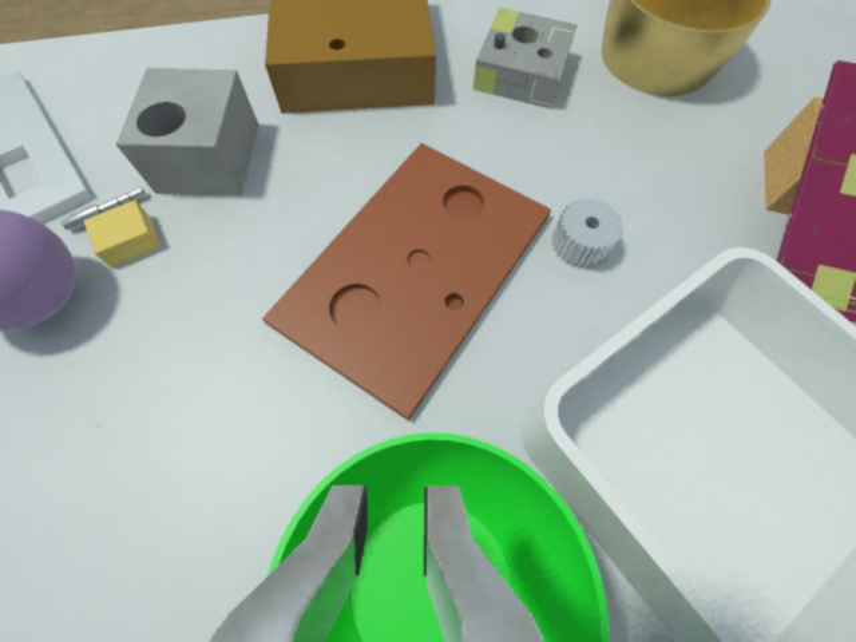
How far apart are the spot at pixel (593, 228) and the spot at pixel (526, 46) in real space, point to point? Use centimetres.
16 cm

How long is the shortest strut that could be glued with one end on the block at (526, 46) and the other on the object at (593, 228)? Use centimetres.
10 cm

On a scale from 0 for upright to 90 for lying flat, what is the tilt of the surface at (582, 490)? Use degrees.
0°

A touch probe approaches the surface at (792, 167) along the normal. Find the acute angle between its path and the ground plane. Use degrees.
0°

